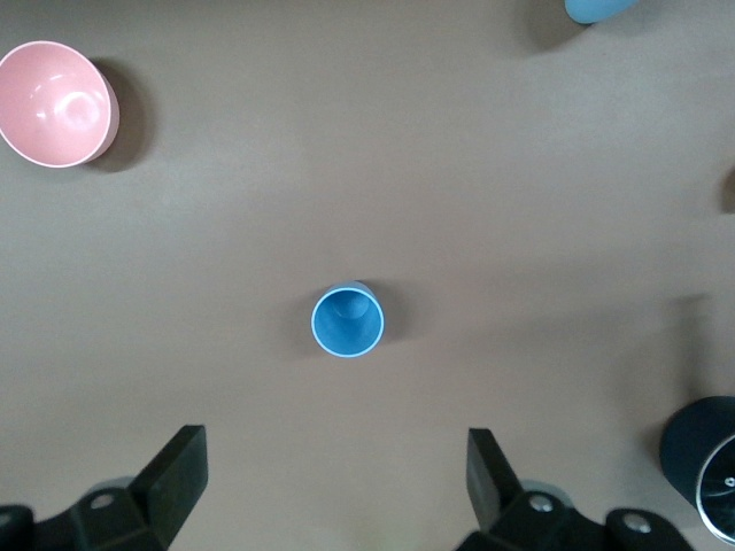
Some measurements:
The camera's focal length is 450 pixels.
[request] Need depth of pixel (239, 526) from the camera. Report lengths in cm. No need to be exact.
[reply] 65
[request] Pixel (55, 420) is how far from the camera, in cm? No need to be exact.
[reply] 62
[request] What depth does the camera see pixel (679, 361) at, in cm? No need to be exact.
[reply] 59
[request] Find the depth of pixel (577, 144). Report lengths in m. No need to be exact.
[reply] 0.54
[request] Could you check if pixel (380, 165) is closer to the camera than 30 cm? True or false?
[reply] false
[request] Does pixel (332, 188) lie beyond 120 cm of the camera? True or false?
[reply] false
